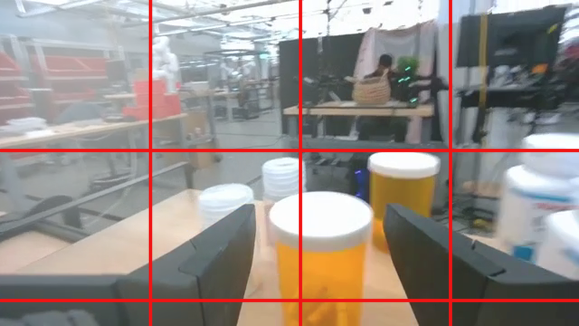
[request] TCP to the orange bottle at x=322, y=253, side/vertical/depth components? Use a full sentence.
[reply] The displacement from the fingertips to the orange bottle at x=322, y=253 in the end-effector frame is 2 mm right, 17 mm down and 1 mm back.
